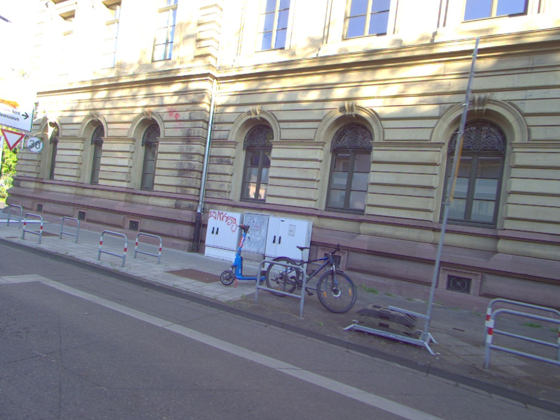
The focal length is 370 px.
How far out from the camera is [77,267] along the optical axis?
25.5 ft

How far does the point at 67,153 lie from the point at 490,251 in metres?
15.7

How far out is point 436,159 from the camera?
8.90 metres

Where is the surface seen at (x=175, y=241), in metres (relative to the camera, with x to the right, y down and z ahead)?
(-3.46, 1.00, 11.87)

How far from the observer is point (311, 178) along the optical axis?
10.3 m

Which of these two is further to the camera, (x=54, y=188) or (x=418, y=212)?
(x=54, y=188)

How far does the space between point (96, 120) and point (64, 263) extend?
27.5ft

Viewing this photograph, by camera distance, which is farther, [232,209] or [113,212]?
[113,212]

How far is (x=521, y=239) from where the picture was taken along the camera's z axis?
26.1 ft

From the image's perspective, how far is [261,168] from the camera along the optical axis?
11853 mm

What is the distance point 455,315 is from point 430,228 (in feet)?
6.87

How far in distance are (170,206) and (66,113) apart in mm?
7636

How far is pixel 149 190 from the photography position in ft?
44.3

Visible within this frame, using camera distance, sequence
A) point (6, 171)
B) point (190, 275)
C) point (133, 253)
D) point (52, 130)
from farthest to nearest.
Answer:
point (6, 171)
point (52, 130)
point (133, 253)
point (190, 275)

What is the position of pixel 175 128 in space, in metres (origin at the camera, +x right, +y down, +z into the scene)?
(-3.61, -2.69, 12.50)

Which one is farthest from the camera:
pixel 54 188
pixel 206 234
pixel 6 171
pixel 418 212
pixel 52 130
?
pixel 6 171

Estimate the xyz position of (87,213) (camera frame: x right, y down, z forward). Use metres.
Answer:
(-7.63, 0.12, 14.09)

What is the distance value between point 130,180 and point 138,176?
364 millimetres

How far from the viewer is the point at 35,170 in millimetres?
16282

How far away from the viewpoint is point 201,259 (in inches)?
407

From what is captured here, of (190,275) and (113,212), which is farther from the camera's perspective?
(113,212)

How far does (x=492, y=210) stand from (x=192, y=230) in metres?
8.28

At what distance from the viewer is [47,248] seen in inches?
355
